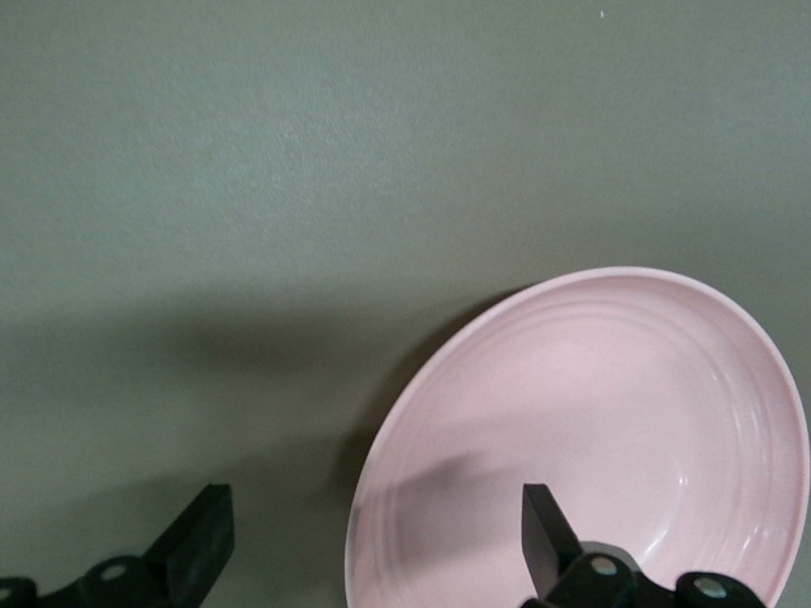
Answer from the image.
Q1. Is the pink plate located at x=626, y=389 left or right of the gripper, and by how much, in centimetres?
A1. right by 10.1 cm

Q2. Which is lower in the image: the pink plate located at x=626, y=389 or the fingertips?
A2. the fingertips

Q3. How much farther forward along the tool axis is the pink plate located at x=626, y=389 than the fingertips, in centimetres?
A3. approximately 4.2 cm

